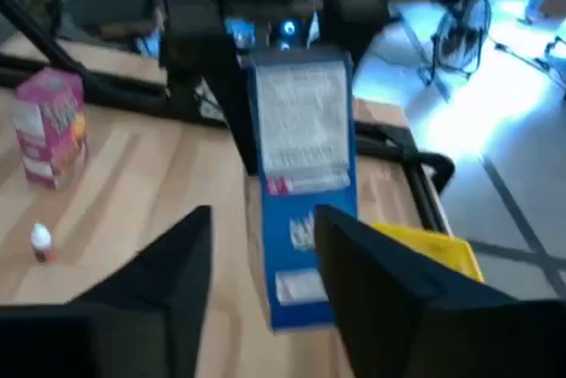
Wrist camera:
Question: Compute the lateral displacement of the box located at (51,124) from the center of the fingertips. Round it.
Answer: left 21 cm

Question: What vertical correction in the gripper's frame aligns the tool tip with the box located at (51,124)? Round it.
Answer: down 6 cm

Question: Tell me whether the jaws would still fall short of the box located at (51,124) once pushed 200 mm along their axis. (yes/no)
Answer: yes

